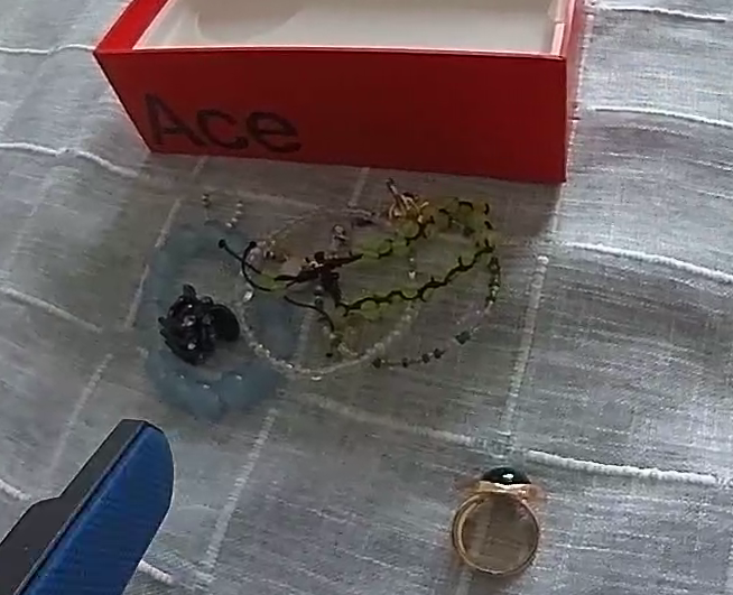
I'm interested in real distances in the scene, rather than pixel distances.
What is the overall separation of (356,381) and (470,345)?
3.7cm

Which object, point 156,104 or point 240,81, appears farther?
point 156,104

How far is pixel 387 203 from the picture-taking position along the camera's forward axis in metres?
0.245

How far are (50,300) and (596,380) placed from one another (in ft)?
0.669

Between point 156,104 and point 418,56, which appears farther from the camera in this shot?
point 156,104

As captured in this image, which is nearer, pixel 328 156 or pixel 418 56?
pixel 418 56

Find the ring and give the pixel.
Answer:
(497,523)

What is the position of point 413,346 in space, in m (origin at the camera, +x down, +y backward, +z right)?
(0.015, -0.216, 0.014)

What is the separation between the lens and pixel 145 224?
0.872 ft

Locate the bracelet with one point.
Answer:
[201,335]

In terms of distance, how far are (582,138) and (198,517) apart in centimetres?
18.7

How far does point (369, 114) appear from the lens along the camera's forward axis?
0.754 feet

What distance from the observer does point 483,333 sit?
21.2 centimetres

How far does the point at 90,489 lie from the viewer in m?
0.093

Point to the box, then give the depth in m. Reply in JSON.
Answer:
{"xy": [356, 100], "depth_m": 0.225}

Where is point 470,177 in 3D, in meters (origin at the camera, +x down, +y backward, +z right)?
(-0.043, -0.243, 0.037)

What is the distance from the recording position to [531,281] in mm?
215

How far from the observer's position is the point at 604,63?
263 mm

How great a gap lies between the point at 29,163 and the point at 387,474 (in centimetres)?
22.8

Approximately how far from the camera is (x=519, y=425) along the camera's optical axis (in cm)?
19.7
